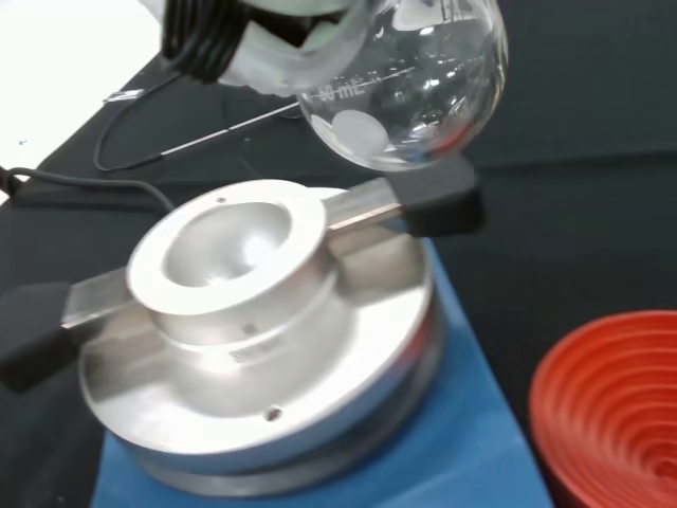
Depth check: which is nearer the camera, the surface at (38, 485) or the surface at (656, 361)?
The surface at (656, 361) is nearer.
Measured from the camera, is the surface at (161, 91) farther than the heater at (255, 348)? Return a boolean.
True
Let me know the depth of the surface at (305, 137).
54.8cm or so.
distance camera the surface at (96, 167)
The camera is 60.8cm from the surface at (96, 167).
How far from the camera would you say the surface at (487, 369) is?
That's 24.4cm.
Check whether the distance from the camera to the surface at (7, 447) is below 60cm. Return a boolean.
True
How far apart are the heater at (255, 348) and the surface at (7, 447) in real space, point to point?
Roughly 22.3cm in a straight line.
